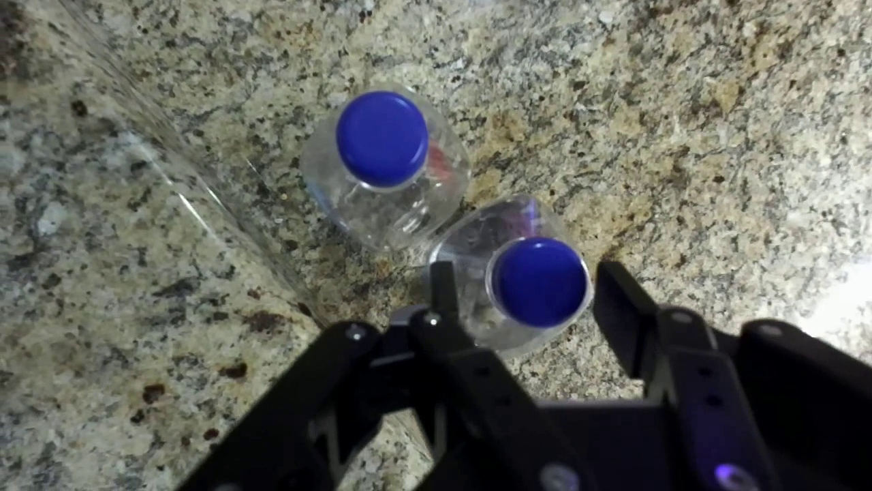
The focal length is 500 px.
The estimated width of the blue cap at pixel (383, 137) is 2.9 cm.
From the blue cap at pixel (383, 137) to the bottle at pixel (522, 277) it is 6.3 cm.
